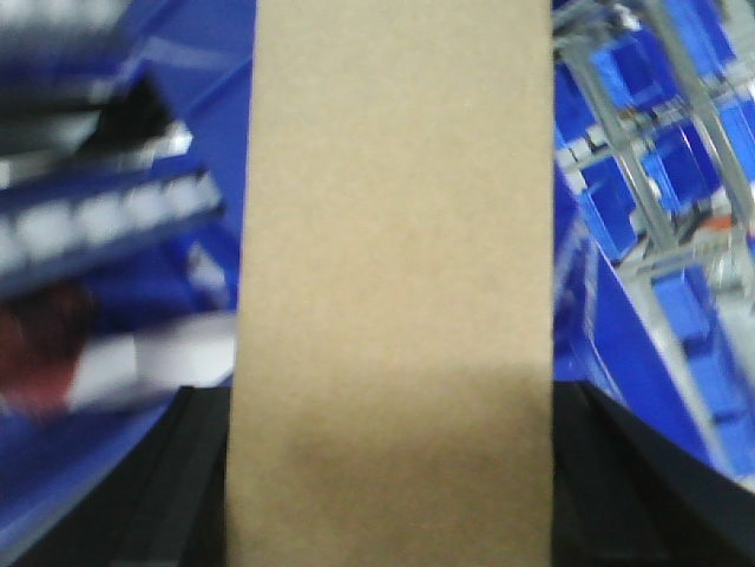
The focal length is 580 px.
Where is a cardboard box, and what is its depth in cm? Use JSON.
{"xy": [395, 285], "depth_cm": 8.8}
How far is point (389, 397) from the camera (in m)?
0.089
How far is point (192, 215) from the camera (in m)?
0.484
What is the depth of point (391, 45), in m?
0.098
